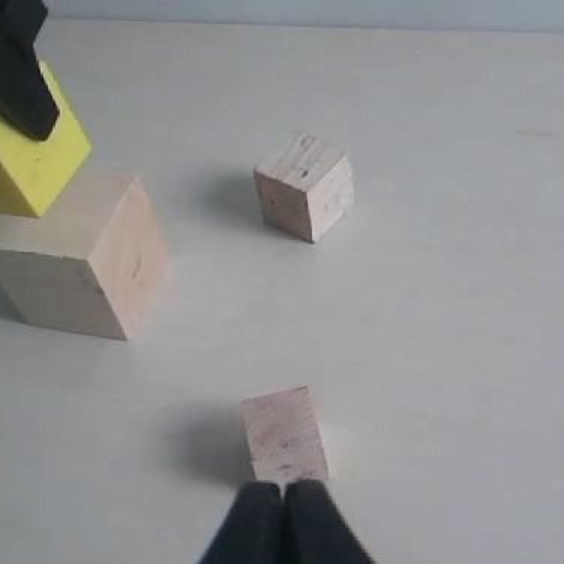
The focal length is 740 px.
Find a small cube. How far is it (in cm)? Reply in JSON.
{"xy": [81, 269], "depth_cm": 44.7}
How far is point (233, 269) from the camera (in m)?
0.53
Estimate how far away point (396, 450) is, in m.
0.42
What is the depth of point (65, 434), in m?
0.46
